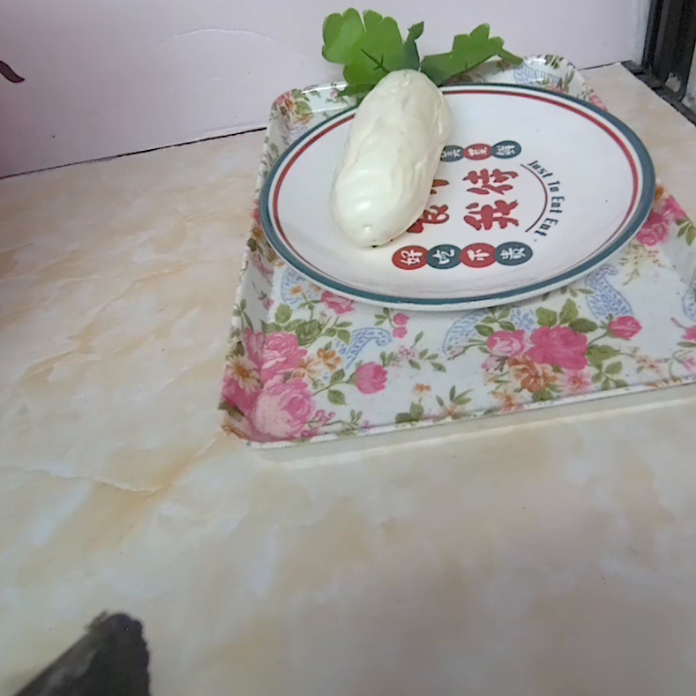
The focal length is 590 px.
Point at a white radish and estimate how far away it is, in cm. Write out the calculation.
Location: (399, 130)
Edges: (346, 142), (433, 173)
Size in the image = √((433 − 346)² + (173 − 142)²) = 92 px
Real size ≈ 4.5 cm
Distance from the camera = focal length × real size / size in the image = 590 × 4.5 / 92 = 28.9 cm
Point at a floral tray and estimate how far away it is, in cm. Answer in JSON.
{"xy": [334, 365], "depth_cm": 26.4}
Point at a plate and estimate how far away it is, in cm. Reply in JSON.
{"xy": [546, 170], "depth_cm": 34.9}
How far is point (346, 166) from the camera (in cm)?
29.0
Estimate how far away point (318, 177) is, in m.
0.34
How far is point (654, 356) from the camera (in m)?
0.25
